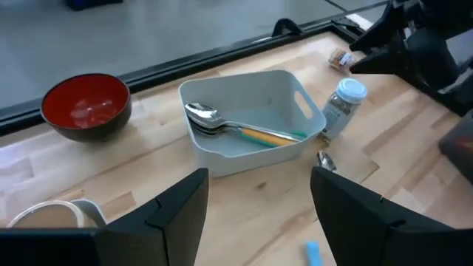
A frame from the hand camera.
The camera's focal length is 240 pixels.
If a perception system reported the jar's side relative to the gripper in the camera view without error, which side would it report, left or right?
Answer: right
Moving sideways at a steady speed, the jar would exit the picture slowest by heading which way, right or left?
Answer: left
